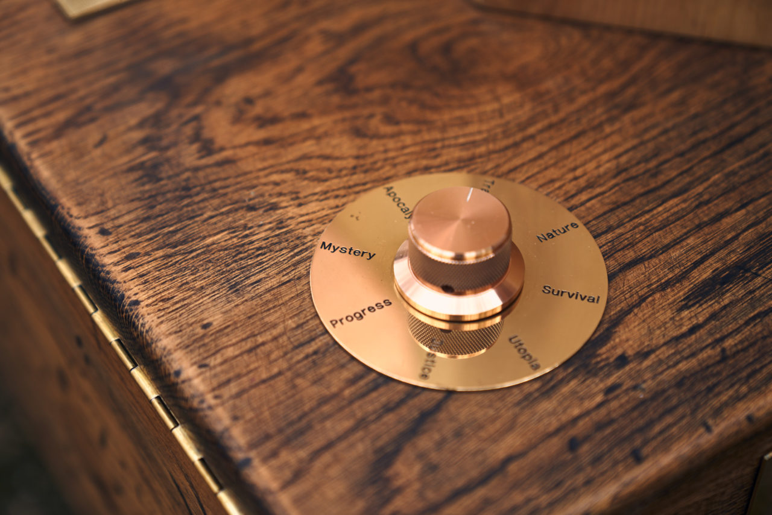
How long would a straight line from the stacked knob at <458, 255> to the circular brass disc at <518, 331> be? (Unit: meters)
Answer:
0.026 meters.
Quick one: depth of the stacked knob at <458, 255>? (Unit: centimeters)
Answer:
24.6 centimeters.
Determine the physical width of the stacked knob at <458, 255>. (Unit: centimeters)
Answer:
3.3 centimeters.
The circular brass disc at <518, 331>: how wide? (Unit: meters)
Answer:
0.076 meters.
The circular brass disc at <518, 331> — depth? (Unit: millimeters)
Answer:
256 millimeters.
